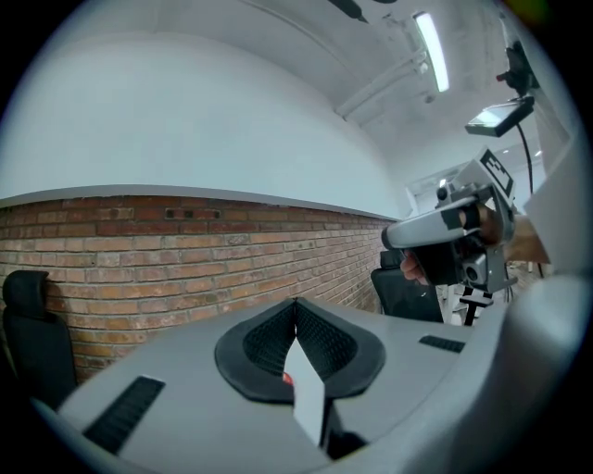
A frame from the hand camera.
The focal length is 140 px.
In terms of distance to the camera, between the surface at (x=354, y=285) and the surface at (x=346, y=130) the larger belongs to the surface at (x=346, y=130).
The surface at (x=383, y=145) is at a depth of 2.55m.
Judging by eye, the surface at (x=318, y=227) is 0.93m from the camera.
Measured from the camera, the surface at (x=397, y=193) is 2.53m away.
From where the picture was taken, the surface at (x=399, y=205) is about 2.46m away.
From the lens, the surface at (x=194, y=146) is about 0.40m away.
